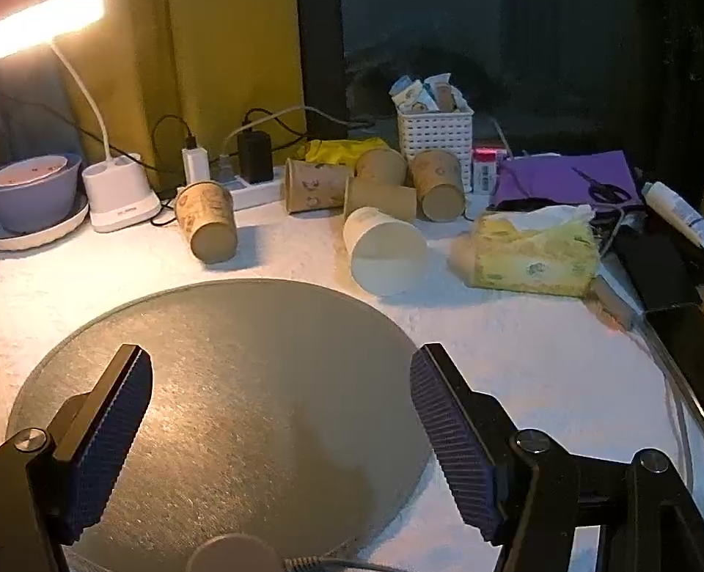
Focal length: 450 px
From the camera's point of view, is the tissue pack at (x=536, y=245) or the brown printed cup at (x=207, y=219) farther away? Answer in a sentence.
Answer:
I'd go with the brown printed cup.
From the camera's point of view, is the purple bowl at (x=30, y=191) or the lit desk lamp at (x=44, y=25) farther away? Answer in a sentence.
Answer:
I'd go with the purple bowl.
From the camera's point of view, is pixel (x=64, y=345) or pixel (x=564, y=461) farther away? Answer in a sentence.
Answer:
I'd go with pixel (x=64, y=345).
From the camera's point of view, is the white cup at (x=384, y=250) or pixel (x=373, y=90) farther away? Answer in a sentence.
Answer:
I'd go with pixel (x=373, y=90).
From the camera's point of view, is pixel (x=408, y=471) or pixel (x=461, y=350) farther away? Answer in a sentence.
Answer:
I'd go with pixel (x=461, y=350).
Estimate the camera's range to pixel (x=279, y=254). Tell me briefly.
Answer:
About 48.6 centimetres from the camera.
